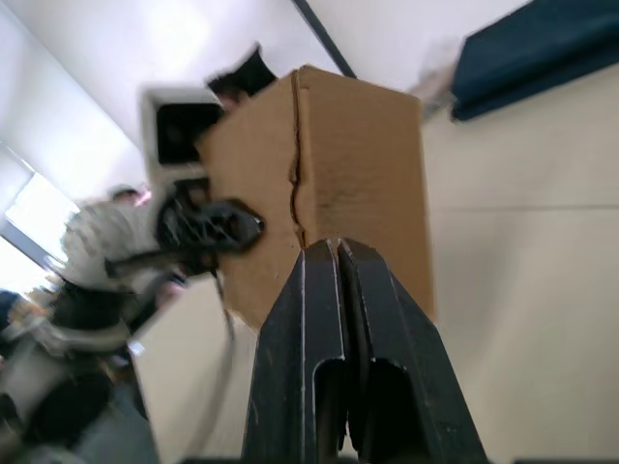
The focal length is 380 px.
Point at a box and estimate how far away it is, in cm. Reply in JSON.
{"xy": [321, 154], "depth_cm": 13.0}
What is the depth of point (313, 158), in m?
0.129
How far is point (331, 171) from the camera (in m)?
0.133
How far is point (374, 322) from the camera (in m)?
0.063
